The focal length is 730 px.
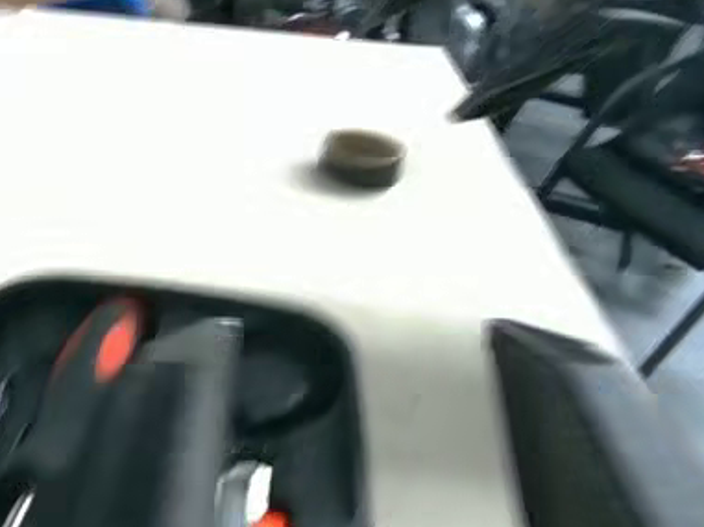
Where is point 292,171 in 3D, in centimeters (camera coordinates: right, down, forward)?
(-3.5, -5.5, 44.0)

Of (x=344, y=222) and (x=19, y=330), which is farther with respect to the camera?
(x=344, y=222)

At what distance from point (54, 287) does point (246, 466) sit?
0.341ft

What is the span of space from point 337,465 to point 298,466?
0.01 m

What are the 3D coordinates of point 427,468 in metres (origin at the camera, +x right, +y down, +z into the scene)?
(0.026, 0.072, 0.254)

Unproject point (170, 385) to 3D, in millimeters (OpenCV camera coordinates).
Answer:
(-20, 13, 78)

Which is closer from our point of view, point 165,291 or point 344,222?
point 165,291

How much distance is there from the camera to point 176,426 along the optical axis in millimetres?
74

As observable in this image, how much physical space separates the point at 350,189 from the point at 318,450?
22.8 centimetres

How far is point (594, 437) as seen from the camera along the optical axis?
74 mm

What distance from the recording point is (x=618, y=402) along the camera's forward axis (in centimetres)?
7.7

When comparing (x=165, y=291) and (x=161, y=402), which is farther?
(x=165, y=291)

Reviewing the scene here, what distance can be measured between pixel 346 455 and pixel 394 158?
0.25 metres

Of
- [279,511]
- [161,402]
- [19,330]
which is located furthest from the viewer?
[19,330]

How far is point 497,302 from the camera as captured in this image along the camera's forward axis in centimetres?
35.2

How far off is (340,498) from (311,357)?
0.210 ft

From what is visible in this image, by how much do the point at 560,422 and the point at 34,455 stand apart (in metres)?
0.17

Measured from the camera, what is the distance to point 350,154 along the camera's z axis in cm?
44.4

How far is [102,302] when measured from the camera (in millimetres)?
264

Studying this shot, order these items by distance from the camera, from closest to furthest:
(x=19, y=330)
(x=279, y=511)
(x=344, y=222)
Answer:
(x=279, y=511)
(x=19, y=330)
(x=344, y=222)

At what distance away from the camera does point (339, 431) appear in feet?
0.76

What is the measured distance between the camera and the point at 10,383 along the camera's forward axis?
0.23 meters

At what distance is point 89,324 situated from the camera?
0.25 m
